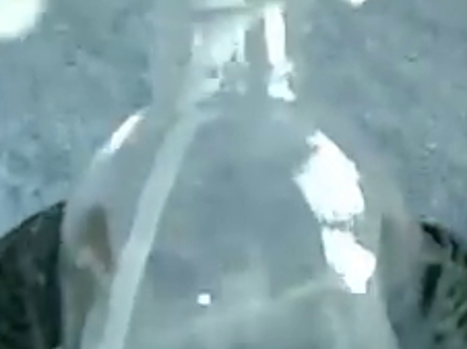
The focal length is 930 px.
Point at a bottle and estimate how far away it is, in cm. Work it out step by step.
Position in the image: (240, 257)
Endpoints: (63, 245), (414, 252)
Apparent size = sqrt((414 - 63)^2 + (252 - 245)^2) = 351 px
Real size ≈ 3.8 cm
Depth = focal length * real size / apparent size = 930 * 3.8 / 351 = 10.1 cm
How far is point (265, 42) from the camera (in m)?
0.096
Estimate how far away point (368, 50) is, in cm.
34.2
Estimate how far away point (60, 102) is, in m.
0.310
